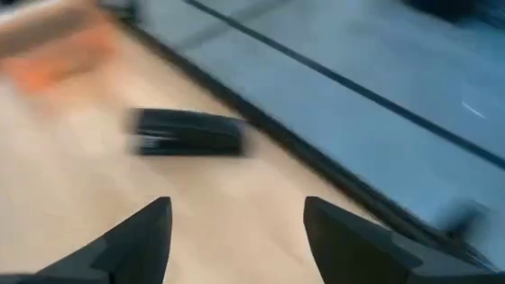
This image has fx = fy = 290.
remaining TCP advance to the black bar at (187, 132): 25.6 cm
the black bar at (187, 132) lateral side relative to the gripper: left
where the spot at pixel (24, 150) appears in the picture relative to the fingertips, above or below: above
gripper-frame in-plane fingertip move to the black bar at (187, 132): left: 4.6 cm; down: 3.9 cm
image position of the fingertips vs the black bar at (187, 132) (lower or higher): lower
